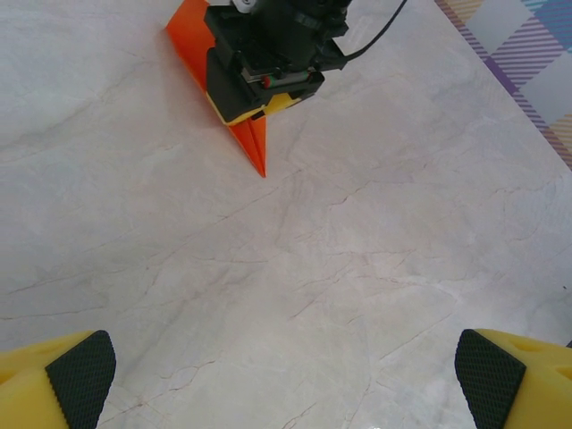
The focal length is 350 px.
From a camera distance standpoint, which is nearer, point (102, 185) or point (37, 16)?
point (102, 185)

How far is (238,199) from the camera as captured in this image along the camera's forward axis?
311mm

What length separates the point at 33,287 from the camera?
226 millimetres

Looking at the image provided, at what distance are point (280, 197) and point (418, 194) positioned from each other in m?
0.173

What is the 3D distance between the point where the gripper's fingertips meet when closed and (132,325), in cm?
18.0

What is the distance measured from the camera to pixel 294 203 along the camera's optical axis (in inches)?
13.04

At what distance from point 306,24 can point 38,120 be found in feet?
0.727

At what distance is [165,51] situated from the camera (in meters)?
0.360

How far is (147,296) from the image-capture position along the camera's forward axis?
248mm

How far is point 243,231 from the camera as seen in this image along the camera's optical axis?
29.9 cm

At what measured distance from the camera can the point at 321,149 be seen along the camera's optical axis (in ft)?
1.234

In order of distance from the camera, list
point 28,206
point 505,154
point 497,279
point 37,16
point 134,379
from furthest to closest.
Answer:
point 505,154 > point 497,279 > point 37,16 > point 28,206 > point 134,379

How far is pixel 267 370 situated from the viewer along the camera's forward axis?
10.04 inches

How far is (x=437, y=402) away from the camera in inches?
11.47

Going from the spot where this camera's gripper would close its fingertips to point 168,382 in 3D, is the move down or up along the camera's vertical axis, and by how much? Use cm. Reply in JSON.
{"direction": "down", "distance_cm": 7.4}

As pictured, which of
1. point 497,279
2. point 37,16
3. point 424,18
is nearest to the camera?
point 37,16

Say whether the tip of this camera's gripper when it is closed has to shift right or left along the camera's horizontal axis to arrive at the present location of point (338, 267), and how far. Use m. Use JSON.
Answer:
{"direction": "right", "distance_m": 0.051}

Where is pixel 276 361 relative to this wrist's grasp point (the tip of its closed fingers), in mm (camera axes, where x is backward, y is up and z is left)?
(-167, -73, 4)

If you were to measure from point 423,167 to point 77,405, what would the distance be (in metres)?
0.422

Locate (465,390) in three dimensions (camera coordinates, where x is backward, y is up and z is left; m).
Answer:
(-0.089, -0.045, -0.047)

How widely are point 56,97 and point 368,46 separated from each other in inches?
15.82

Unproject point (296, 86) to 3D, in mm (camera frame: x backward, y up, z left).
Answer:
(-273, 101, -12)

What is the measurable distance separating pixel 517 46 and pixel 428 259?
1.770 ft

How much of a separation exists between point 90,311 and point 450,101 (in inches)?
20.83

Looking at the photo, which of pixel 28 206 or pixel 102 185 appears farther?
pixel 102 185

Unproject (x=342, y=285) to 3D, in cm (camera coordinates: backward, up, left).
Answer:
(-31.0, -6.2, -5.5)

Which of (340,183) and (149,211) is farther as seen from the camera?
(340,183)
